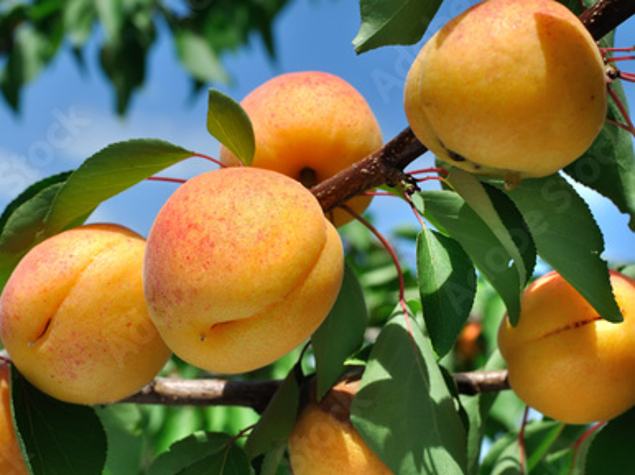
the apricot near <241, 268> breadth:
0.049 m
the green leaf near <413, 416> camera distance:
0.318 m
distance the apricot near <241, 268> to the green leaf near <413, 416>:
0.068 m
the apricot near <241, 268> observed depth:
0.290 m
